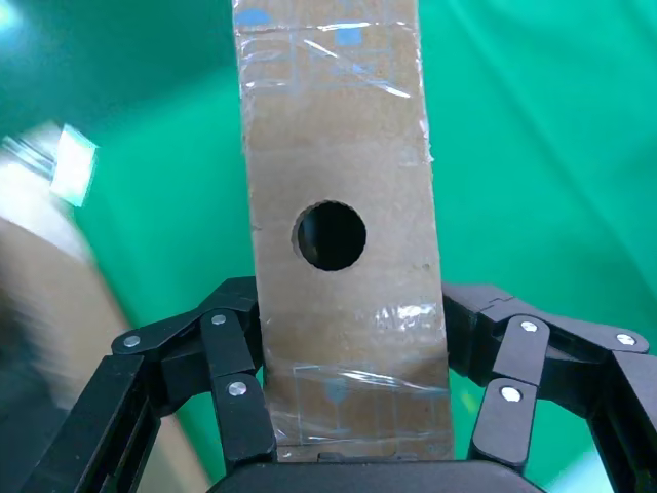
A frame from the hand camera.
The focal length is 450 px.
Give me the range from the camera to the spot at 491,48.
About 60.0 cm.
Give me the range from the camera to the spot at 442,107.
About 57.2 cm.
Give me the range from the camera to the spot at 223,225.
About 49.4 cm.
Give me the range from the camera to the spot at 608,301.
About 56.8 cm.
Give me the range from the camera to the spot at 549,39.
About 62.3 cm.
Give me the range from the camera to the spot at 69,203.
About 46.6 cm.
